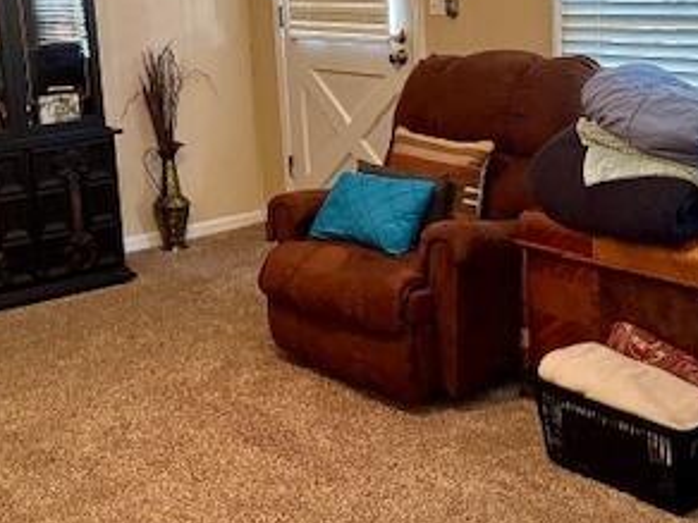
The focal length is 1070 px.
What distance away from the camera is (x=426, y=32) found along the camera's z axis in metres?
4.48

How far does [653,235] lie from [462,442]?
2.63 feet

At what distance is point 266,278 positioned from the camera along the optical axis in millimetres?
3642

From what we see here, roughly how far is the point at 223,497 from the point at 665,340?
127 centimetres

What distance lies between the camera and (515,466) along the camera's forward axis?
120 inches

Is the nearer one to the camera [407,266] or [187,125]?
[407,266]

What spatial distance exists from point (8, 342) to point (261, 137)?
2.04 m

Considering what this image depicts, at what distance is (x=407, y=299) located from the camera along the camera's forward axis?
3.23 m

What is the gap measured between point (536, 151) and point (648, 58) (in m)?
0.55

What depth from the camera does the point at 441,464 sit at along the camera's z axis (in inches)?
121

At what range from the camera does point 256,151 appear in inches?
224

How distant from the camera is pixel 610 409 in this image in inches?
112

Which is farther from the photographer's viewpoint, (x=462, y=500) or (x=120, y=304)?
(x=120, y=304)

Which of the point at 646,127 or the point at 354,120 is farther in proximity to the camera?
the point at 354,120

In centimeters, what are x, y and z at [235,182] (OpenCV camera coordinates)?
(-60, -42, 564)

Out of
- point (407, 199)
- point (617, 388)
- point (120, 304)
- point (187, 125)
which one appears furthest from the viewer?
point (187, 125)

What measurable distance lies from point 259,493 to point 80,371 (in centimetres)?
114

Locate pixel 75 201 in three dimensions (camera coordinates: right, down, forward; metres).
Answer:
(-1.21, -0.26, 4.62)

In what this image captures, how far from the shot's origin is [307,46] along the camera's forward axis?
203 inches

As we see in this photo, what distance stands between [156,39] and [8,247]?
1367 mm

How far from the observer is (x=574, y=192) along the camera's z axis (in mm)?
3078

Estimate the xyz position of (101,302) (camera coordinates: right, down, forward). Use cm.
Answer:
(-106, 18, 452)

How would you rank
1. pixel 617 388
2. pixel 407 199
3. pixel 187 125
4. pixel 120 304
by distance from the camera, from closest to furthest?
pixel 617 388
pixel 407 199
pixel 120 304
pixel 187 125
